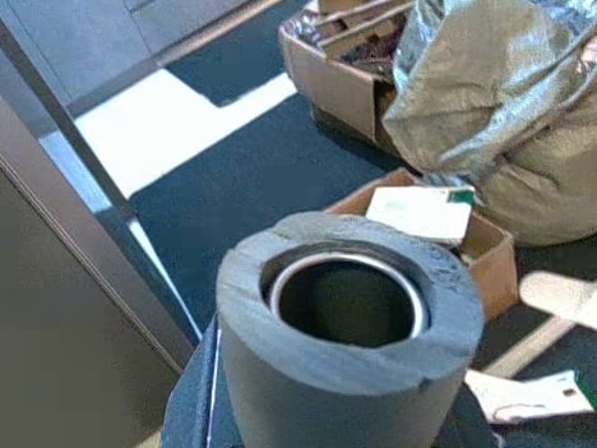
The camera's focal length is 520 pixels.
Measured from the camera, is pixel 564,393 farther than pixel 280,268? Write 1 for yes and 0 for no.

1

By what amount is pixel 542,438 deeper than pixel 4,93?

16.1 centimetres

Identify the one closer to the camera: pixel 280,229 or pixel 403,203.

pixel 280,229

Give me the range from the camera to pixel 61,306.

81.0 centimetres

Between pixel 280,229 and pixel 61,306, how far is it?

83.9 centimetres

